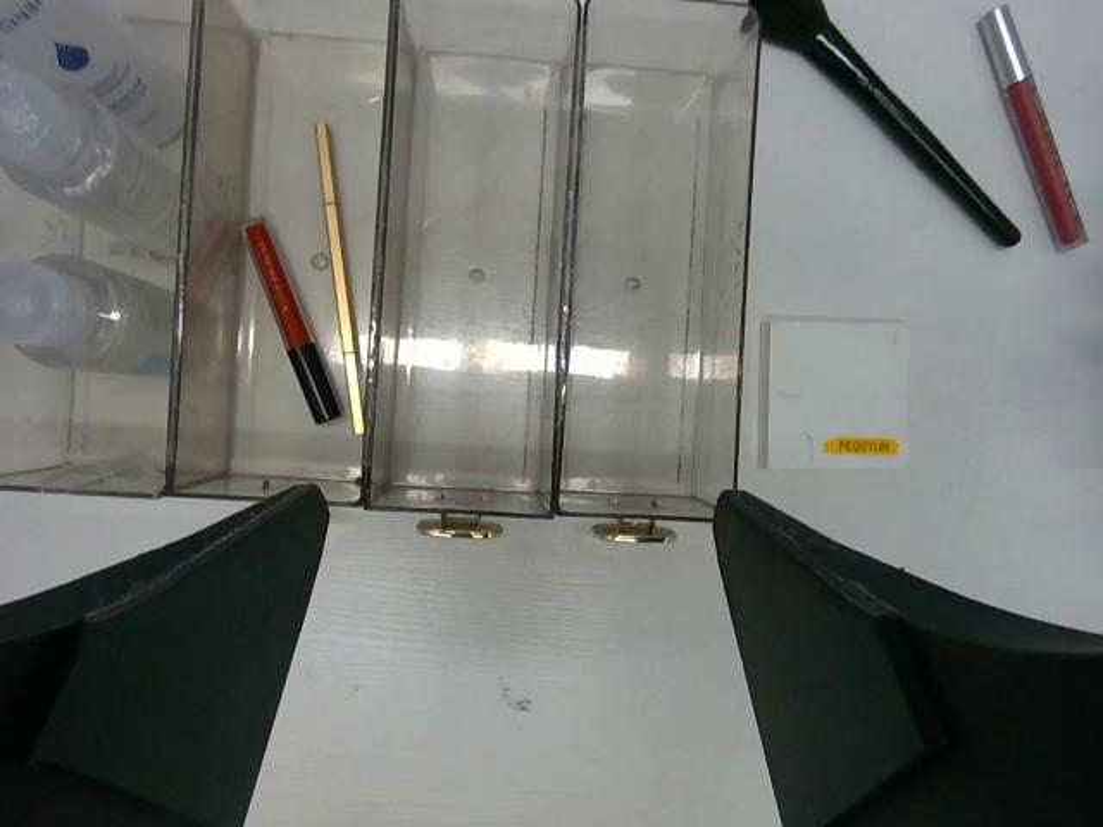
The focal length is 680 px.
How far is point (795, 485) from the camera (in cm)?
35.2
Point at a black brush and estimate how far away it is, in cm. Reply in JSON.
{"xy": [805, 33], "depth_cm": 33.8}
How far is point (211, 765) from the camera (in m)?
0.101
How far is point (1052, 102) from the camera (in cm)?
35.8
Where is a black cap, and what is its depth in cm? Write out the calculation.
Position in the image: (304, 357)
Edge pixels: (301, 347), (329, 419)
Span in the image = √((329 − 301)² + (419 − 347)²) = 77 px
Real span ≈ 3.7 cm
Distance from the camera = focal length × real span ÷ span in the image = 680 × 3.7 ÷ 77 = 32.7 cm
